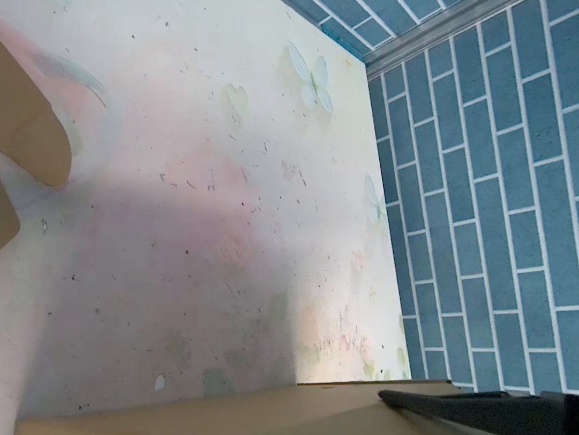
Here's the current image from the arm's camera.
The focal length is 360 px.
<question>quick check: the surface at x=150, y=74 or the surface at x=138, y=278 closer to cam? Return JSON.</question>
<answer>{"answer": "surface at x=138, y=278"}</answer>
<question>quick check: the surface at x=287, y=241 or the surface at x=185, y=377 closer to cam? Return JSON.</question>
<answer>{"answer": "surface at x=185, y=377"}</answer>
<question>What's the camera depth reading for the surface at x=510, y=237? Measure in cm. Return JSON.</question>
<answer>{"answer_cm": 67.9}</answer>
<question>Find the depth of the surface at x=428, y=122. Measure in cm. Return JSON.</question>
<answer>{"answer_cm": 76.6}</answer>
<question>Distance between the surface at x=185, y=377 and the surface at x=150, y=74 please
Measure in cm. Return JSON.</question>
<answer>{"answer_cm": 24.7}</answer>
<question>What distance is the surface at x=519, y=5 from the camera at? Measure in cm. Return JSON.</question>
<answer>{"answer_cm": 70.2}</answer>
